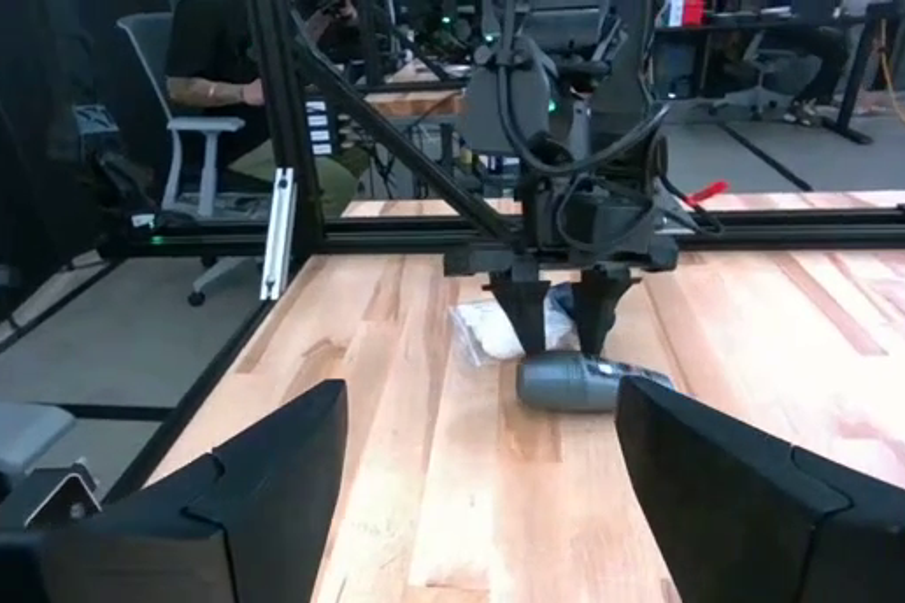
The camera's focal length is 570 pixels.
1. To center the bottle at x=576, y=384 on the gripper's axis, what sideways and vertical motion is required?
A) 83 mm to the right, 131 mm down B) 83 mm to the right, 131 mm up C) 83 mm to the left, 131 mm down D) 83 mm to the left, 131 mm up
A)
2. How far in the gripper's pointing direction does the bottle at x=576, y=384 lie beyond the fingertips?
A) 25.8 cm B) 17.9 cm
A)
